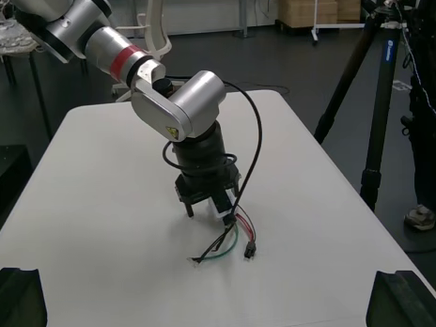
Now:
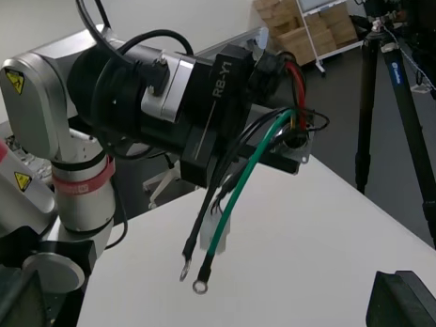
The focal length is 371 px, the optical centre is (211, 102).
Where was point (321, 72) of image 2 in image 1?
[314, 40]
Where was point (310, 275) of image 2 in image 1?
[252, 190]
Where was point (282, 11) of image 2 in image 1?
out of view
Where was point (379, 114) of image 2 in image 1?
[351, 95]
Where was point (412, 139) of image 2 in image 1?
[379, 112]
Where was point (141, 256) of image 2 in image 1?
[104, 137]
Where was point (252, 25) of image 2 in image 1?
out of view
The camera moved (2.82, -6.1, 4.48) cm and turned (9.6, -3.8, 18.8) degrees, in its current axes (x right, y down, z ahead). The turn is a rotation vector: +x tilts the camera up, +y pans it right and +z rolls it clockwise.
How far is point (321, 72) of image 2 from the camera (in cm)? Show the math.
Match in image 1: (314, 40)
Lens distortion: small
With the camera's turn undone = (314, 40) rotated by (-9.6, 3.8, -18.8) degrees = (323, 67)
Shift in y = 67 - 72 = -5 px, too small to triangulate
Depth by eye ≈ 456.6 cm
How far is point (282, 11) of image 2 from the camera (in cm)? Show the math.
Match in image 1: out of view, so can't triangulate
Depth by eye ≈ 484.3 cm
